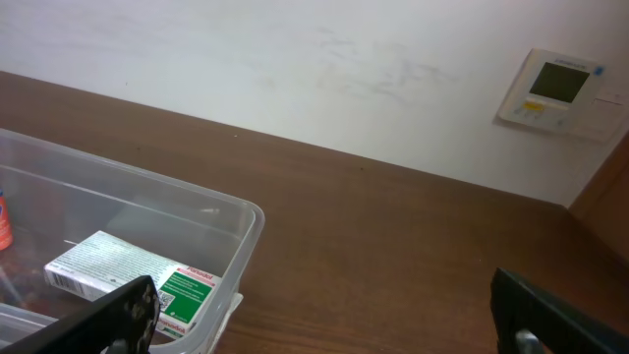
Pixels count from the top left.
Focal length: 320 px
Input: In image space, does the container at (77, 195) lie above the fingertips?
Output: yes
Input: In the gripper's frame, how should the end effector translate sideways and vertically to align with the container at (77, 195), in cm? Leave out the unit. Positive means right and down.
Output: -20.7, 6.0
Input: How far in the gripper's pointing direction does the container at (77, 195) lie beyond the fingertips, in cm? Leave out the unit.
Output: 17.2
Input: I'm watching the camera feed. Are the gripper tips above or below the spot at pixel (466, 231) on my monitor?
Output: below
